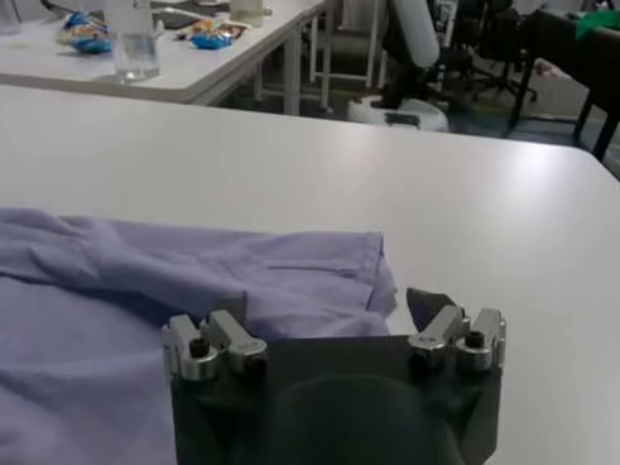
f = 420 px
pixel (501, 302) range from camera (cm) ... 30.4
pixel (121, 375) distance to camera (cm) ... 23.6
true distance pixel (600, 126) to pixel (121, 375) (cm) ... 369.7
